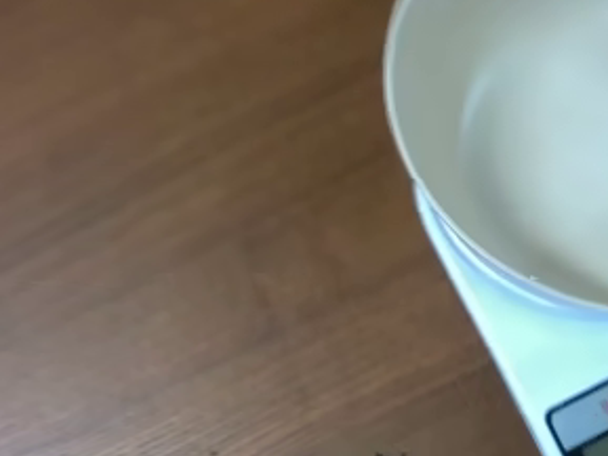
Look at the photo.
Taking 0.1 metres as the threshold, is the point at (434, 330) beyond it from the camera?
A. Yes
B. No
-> A
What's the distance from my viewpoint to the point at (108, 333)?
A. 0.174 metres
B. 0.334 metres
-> B
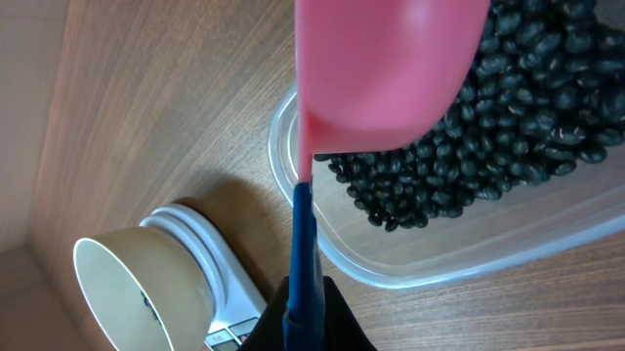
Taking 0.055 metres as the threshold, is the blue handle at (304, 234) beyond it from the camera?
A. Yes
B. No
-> A
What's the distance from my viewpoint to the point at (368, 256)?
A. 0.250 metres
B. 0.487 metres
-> A
